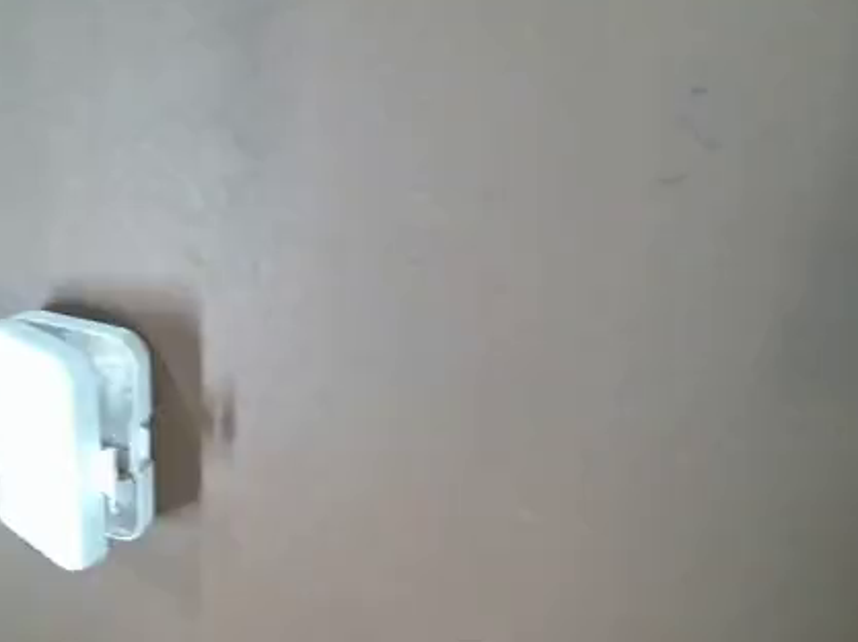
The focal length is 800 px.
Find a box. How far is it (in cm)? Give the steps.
Pixel: (62, 435)
Edge pixels: (57, 312), (80, 568)
Size in the image = sqrt((80 - 57)**2 + (568 - 312)**2) = 257 px
Real size ~ 11.8 cm
Depth = focal length * real size / size in the image = 800 * 11.8 / 257 = 36.7 cm
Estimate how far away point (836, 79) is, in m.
0.236
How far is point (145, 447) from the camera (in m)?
0.379
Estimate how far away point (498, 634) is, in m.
0.356
